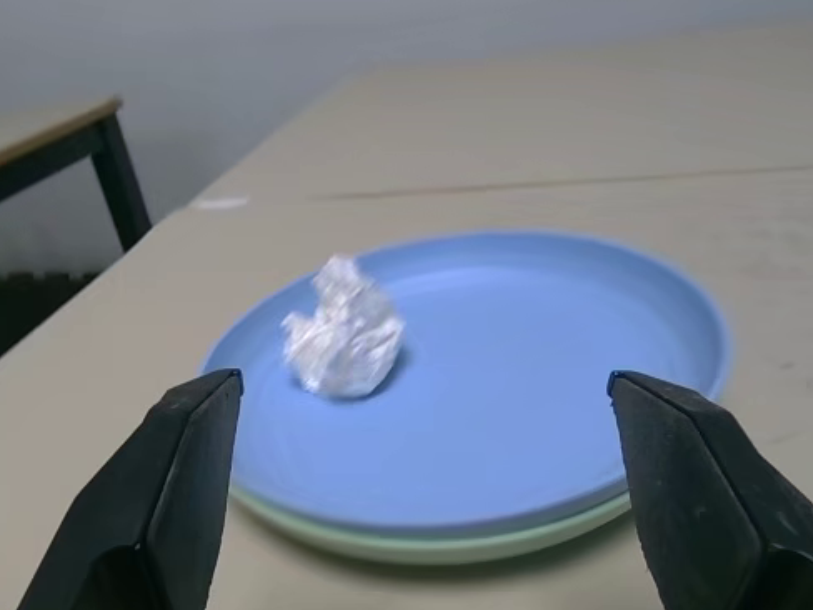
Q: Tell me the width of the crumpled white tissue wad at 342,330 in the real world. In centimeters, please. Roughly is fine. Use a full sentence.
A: A grasp on the crumpled white tissue wad at 342,330 requires a jaw opening of about 5 centimeters.
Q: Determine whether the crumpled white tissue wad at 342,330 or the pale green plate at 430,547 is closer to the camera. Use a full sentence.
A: Of the crumpled white tissue wad at 342,330 and the pale green plate at 430,547, the lower depth value goes to the pale green plate.
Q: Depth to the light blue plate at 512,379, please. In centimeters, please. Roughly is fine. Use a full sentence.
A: The light blue plate at 512,379 sits 26 centimeters from the camera.
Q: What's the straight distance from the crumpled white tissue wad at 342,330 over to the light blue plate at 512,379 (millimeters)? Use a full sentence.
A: From the crumpled white tissue wad at 342,330 to the light blue plate at 512,379 it is 71 millimeters.
